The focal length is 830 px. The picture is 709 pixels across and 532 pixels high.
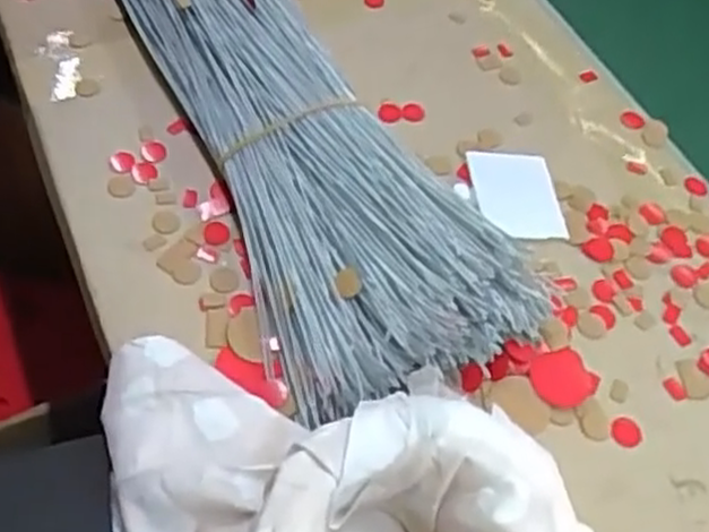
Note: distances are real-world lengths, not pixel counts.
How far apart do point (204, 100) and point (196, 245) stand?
8.6cm

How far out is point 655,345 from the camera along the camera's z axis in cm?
41.9

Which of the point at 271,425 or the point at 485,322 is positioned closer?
the point at 271,425

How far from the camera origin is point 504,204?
44.9 centimetres

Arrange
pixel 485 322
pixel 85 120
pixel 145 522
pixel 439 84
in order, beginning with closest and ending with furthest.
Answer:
pixel 145 522 → pixel 485 322 → pixel 85 120 → pixel 439 84

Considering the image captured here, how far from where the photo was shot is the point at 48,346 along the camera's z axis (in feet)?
3.259

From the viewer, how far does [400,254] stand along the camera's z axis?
377 millimetres

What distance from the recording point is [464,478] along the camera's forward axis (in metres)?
0.304

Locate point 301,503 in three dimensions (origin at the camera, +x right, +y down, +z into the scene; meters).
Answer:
(-0.019, 0.082, 0.294)

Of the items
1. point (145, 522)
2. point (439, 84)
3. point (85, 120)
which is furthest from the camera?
point (439, 84)

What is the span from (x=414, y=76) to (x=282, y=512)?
11.50 inches

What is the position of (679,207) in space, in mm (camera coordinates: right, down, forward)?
(177, -32, 466)

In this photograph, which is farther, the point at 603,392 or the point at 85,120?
the point at 85,120

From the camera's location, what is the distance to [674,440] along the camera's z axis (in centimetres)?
39.2

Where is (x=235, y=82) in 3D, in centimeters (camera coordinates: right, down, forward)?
(-6.4, -9.8, 43.9)

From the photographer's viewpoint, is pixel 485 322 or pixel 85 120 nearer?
pixel 485 322

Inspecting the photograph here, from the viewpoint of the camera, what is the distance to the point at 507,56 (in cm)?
51.8

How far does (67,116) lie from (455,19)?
248 millimetres

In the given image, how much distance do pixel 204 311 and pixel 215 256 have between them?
3.2cm

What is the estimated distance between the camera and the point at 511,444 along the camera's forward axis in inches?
12.24

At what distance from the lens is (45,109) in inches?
17.76

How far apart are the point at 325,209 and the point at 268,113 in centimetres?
6.6

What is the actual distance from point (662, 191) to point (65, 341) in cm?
75.1
